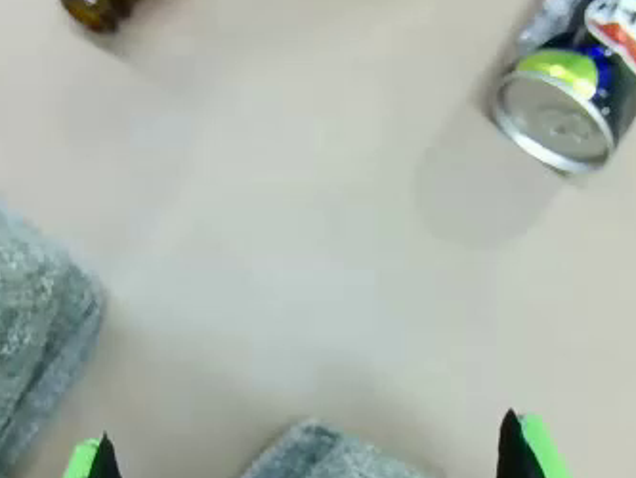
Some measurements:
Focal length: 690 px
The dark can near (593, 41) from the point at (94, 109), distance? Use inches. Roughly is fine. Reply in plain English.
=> Close to 7 in.
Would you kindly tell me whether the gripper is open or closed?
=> Open
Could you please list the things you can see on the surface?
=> A can, two grey cloth-like items, a brown glassy object
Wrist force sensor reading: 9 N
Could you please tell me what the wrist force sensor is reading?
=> The wrist force sensor is reading 9 N.
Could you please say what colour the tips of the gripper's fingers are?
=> Bright green and black
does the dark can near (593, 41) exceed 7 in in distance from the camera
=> yep
